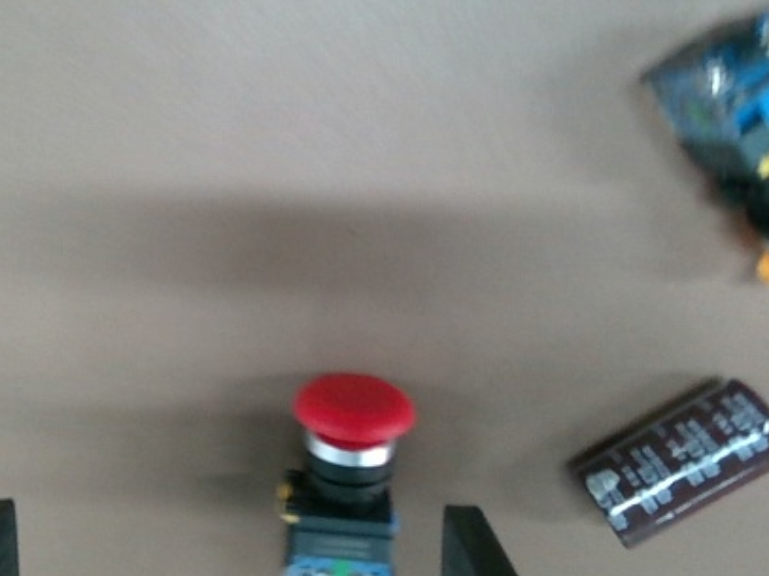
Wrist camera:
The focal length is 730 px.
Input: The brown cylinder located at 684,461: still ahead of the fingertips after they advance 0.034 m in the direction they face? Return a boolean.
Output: True
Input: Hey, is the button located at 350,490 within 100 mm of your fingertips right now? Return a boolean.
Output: True
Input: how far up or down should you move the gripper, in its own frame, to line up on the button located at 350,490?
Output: Down 0.020 m
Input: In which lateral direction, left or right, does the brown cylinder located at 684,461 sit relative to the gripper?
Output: right
